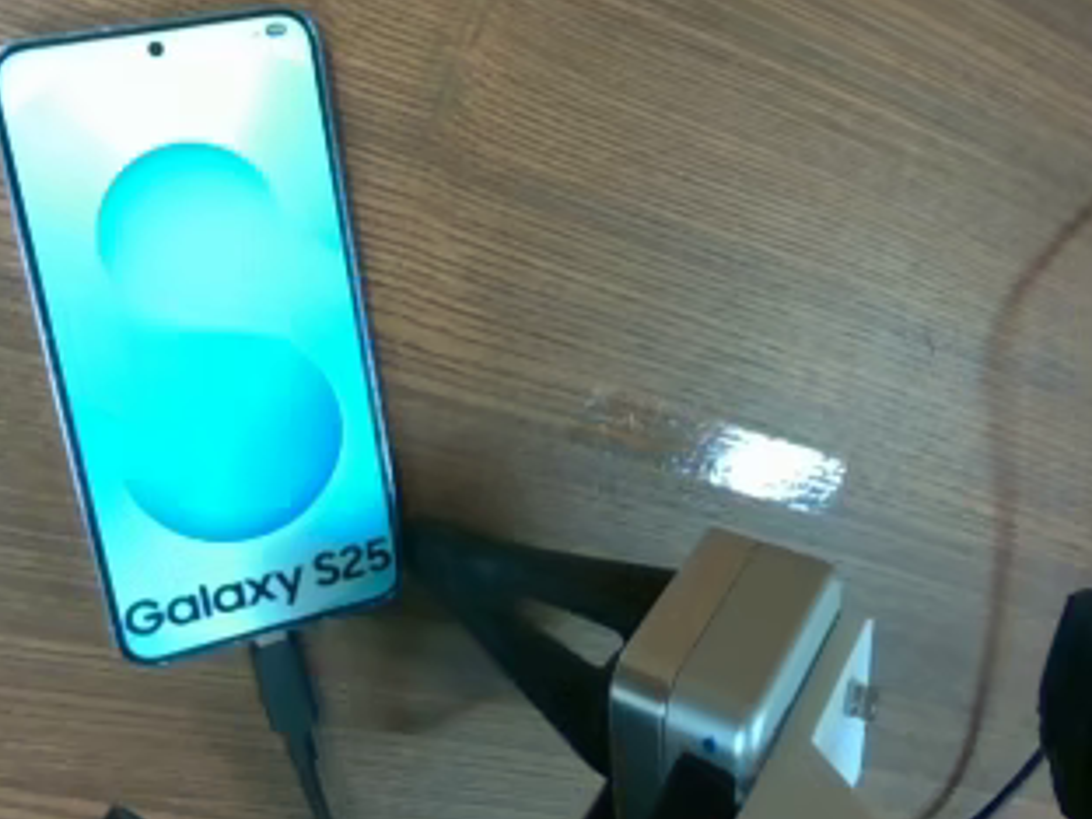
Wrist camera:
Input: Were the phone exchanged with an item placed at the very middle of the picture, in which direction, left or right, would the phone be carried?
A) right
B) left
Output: A)
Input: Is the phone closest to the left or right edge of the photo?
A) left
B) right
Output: A)
